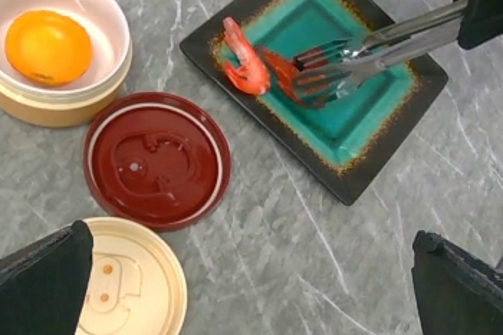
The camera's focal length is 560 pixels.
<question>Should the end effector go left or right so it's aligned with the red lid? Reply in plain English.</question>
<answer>To reach the red lid, the hand has to go left.</answer>
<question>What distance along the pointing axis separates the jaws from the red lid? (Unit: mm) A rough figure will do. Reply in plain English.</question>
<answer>Counting only the direction the gripper points, the red lid is ahead of the jaw tips by 228 mm.</answer>
